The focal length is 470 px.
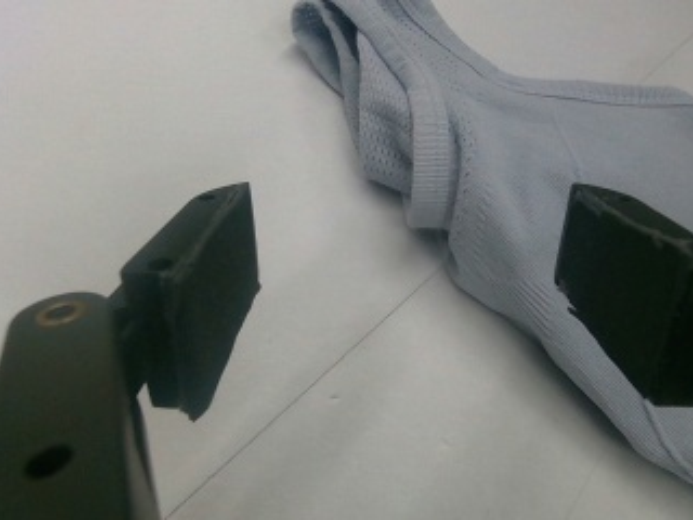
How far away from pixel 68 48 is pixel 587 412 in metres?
0.275

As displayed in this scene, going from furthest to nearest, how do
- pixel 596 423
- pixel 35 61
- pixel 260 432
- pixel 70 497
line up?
pixel 35 61
pixel 596 423
pixel 260 432
pixel 70 497

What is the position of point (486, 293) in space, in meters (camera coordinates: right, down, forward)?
(0.056, 0.013, 0.185)

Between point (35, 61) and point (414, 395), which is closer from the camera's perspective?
point (414, 395)

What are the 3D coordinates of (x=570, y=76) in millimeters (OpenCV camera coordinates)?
(140, -115, 284)

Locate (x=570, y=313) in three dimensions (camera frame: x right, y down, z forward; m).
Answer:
(0.083, 0.020, 0.168)

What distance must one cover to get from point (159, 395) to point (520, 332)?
15.1 centimetres

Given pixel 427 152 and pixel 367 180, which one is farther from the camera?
pixel 367 180

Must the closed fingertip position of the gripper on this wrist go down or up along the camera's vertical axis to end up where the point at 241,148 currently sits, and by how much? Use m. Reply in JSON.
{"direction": "up", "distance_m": 0.045}

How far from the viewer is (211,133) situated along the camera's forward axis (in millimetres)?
213

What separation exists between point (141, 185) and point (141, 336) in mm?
134

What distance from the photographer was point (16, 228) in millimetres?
175

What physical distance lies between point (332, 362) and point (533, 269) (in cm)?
8.2

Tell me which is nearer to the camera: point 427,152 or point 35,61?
point 427,152

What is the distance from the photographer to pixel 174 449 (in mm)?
148

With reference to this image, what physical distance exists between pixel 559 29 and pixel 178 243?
0.326 meters

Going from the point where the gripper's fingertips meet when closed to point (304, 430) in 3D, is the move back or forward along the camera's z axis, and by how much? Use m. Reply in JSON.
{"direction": "forward", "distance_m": 0.049}

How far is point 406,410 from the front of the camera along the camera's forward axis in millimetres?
165

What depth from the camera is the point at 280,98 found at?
0.232 metres

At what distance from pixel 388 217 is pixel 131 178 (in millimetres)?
107

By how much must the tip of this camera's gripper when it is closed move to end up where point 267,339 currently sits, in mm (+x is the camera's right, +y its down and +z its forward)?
(-40, 33, 63)

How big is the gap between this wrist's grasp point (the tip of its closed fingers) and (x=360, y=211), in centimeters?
10.1

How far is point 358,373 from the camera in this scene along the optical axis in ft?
0.556

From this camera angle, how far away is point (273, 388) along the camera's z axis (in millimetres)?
162

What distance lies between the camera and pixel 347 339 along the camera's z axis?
17.6 cm

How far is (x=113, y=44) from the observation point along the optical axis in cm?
23.0

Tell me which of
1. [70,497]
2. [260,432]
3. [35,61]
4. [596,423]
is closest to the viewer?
[70,497]
